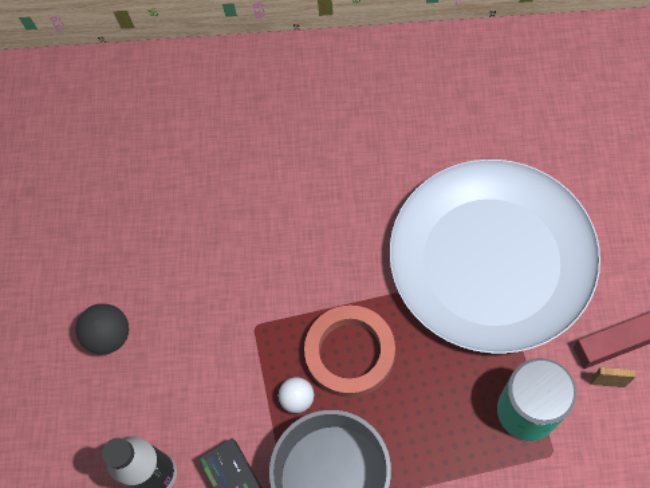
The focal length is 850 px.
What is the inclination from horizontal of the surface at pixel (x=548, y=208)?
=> About 24°.
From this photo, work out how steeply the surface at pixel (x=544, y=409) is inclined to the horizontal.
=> About 0°.
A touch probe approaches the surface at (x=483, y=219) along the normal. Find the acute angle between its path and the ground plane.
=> About 90°.
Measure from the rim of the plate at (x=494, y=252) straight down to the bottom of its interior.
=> About 2.9cm.
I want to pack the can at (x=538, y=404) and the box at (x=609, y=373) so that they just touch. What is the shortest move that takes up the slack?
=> About 4.8cm.
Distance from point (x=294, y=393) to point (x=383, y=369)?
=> About 11.3cm.
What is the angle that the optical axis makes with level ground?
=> About 67°.
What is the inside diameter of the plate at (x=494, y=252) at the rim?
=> About 25.9cm.
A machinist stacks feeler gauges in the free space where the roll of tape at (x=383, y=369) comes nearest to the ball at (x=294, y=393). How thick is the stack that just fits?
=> About 0.9cm.
